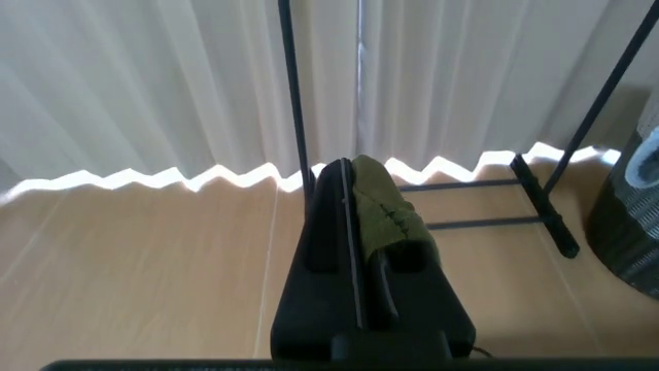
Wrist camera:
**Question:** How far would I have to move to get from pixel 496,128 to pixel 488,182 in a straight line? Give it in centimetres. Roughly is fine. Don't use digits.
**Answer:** eighteen centimetres

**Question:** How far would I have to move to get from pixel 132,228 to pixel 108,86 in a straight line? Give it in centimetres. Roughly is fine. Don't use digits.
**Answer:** forty-six centimetres

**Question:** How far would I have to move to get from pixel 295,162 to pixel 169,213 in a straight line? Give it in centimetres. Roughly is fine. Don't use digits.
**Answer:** forty-six centimetres

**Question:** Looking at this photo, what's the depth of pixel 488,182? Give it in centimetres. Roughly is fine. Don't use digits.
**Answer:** one hundred fourteen centimetres

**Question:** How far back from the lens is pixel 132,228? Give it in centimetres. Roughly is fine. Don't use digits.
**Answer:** one hundred twelve centimetres

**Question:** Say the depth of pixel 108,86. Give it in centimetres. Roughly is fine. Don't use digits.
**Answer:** ninety-four centimetres

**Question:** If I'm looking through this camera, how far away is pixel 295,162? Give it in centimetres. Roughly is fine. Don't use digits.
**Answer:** one hundred seventeen centimetres

